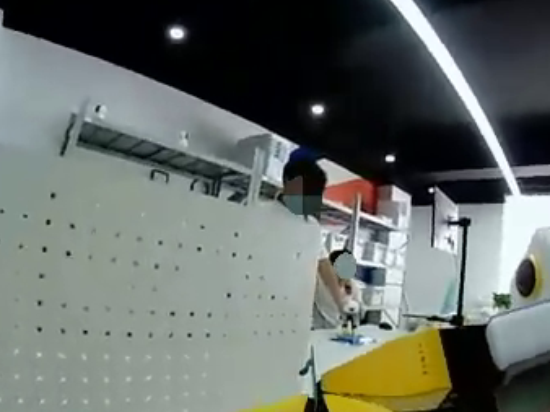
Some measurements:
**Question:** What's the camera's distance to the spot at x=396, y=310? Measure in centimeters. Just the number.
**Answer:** 462.8

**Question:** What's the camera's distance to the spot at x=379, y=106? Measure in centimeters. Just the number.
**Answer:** 356.9

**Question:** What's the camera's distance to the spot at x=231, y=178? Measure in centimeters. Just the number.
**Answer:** 317.9

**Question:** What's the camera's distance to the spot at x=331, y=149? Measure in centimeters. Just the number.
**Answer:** 463.6

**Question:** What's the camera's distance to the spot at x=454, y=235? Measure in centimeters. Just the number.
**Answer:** 211.6

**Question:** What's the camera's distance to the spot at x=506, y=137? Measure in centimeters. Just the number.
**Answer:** 352.9

